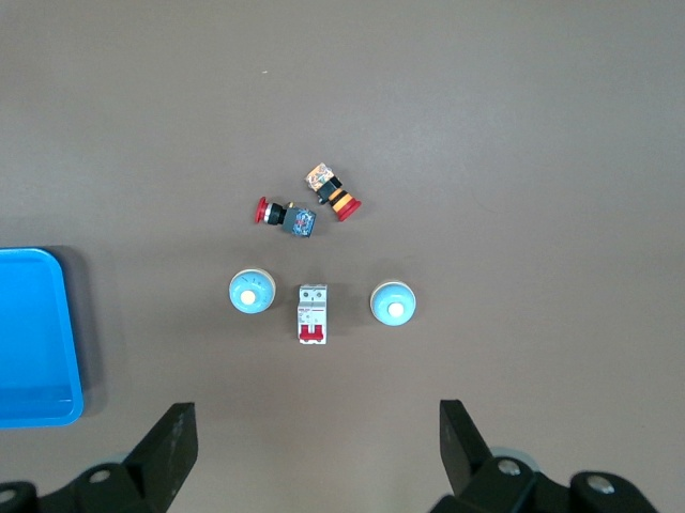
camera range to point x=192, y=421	0.15 m.
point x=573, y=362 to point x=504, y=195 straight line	0.28 m.
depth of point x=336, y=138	0.56 m.
